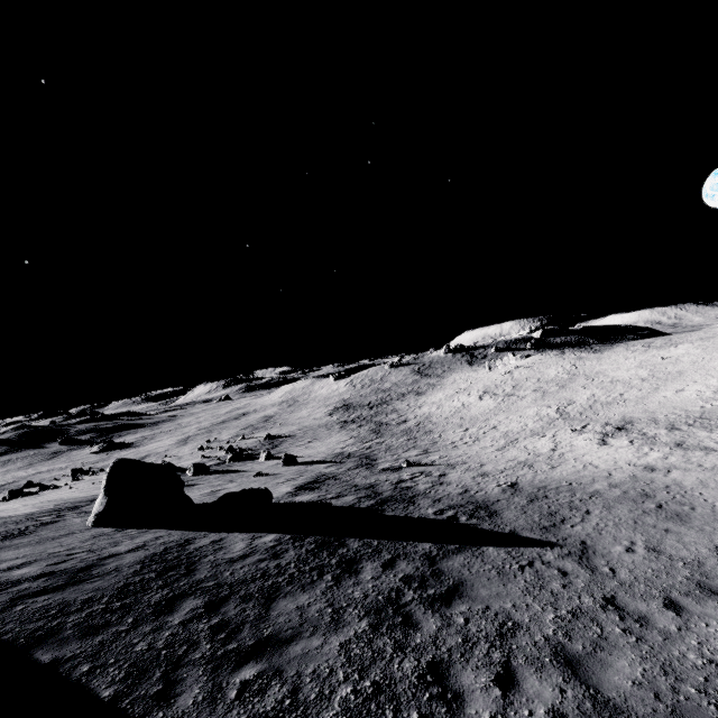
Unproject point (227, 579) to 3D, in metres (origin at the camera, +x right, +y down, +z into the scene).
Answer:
(-3.27, 5.47, 8.91)

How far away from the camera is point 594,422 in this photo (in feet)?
94.7

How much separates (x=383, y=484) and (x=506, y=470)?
6591 millimetres

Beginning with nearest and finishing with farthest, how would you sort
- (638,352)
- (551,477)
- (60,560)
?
(60,560) < (551,477) < (638,352)

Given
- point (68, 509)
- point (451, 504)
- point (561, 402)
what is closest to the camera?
point (451, 504)

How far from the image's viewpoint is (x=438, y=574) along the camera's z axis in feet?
28.5

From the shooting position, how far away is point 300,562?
9.66 metres

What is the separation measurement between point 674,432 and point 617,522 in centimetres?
1403

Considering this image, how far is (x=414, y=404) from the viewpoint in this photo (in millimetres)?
68312

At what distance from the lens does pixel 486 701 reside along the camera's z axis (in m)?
5.09

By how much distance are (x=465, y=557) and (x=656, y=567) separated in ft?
14.2

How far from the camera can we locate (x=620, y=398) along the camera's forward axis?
1303 inches

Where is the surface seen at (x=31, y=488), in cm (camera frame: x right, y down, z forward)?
(-4677, 1853, 5134)

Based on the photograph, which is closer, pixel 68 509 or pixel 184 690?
pixel 184 690

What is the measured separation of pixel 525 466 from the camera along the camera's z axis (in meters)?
19.5

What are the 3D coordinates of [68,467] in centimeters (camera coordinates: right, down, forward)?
(-5503, 2054, 6812)

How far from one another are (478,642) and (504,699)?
1190 millimetres

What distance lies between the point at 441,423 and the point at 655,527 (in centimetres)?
3560

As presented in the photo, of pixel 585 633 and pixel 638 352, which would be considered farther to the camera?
pixel 638 352

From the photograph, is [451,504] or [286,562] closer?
[286,562]

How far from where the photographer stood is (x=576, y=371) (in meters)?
50.0

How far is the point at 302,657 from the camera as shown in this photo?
6109mm

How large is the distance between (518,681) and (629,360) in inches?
2035
